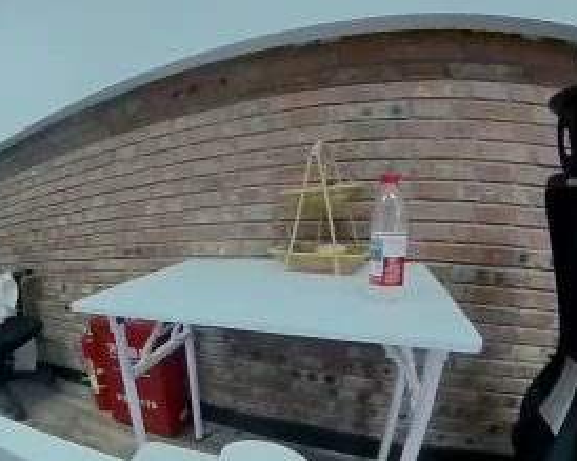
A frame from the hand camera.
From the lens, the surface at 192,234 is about 117.0 cm away.
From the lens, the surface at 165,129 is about 116.1 cm away.
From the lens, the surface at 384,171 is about 101.4 cm away.
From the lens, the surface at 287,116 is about 106.4 cm away.
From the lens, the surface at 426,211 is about 99.5 cm away.
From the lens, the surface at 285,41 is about 97.2 cm away.
